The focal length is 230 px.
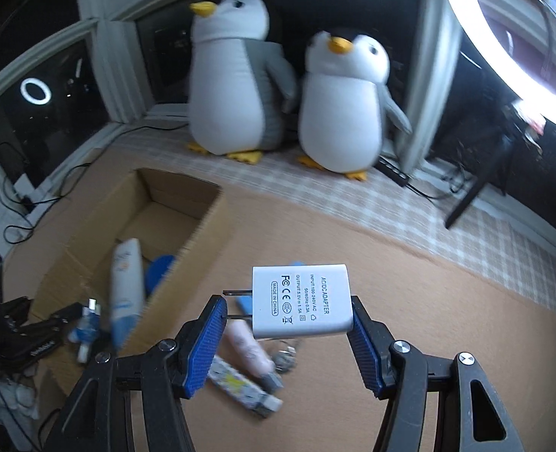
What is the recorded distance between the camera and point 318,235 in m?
0.265

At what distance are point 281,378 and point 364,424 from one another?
0.290 ft

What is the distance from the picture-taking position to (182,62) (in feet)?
1.378

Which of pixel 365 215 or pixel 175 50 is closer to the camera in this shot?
pixel 365 215

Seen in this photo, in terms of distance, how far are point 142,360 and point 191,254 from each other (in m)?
0.137

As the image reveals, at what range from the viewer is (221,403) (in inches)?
6.20

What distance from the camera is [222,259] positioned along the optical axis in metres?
0.250

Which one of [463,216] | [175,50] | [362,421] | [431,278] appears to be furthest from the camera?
[175,50]

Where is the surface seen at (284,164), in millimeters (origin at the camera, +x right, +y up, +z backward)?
(9, 95, -355)

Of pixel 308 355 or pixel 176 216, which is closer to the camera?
pixel 308 355

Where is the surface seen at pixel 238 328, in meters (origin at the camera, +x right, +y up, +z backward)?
(-0.034, -0.087, -0.185)

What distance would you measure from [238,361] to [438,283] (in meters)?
0.229

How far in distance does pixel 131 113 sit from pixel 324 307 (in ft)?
2.379

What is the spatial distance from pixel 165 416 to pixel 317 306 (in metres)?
0.075

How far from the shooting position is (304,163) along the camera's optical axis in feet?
1.143

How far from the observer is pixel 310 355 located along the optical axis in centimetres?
18.4

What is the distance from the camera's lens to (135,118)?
548 mm

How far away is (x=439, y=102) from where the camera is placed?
23.6 cm

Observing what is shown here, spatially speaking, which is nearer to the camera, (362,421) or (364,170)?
(362,421)

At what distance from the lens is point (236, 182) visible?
333mm

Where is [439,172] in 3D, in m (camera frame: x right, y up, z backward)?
(0.272, 0.095, -0.321)

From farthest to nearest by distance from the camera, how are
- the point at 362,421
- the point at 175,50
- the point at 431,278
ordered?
the point at 175,50 → the point at 431,278 → the point at 362,421

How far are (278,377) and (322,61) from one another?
0.335m
